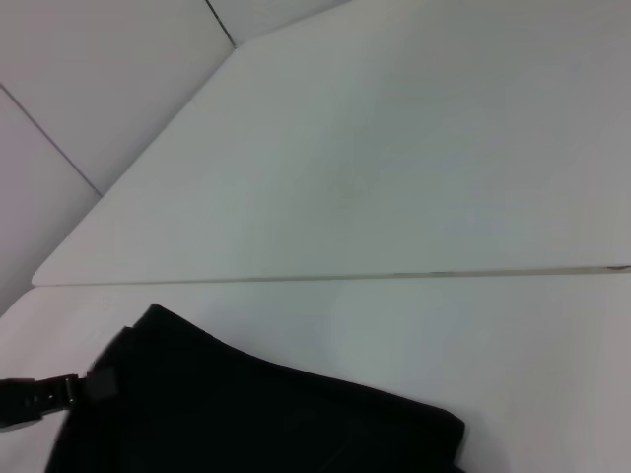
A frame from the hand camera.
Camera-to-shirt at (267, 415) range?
From the viewpoint of this photo, the shirt at (267, 415) is 38.7 cm away.
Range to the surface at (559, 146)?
From where the picture was taken, the surface at (559, 146) is about 45.0 cm away.
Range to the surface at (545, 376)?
The surface at (545, 376) is at a depth of 31.6 cm.
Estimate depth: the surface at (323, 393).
From the viewpoint of this photo, the surface at (323, 393) is 37.9 cm away.
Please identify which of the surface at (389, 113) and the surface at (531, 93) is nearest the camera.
Of the surface at (389, 113) and the surface at (531, 93), nearest the camera position is the surface at (531, 93).
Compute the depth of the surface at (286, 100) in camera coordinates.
The z-distance from the camera to the surface at (286, 100) is 80.1 cm.
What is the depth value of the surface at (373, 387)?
The z-distance from the camera to the surface at (373, 387) is 36.8 cm.
